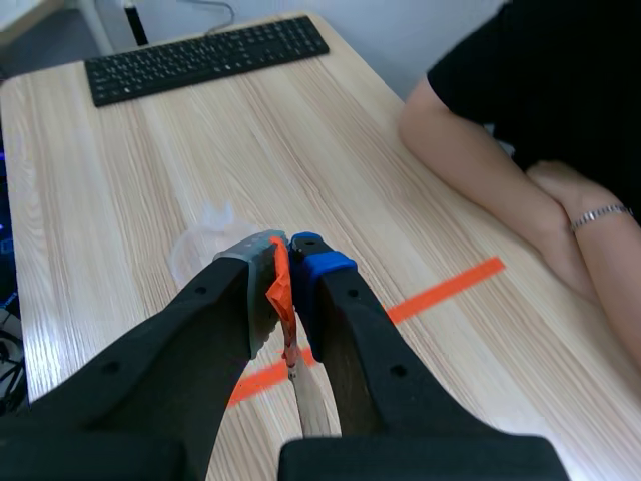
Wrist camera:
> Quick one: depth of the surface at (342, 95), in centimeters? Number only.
66.6
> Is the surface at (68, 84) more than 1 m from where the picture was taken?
No
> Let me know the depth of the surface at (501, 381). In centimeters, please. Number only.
41.0
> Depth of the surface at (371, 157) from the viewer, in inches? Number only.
23.1
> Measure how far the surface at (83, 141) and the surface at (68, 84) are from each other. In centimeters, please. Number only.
15.5
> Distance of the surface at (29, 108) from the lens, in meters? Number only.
0.624
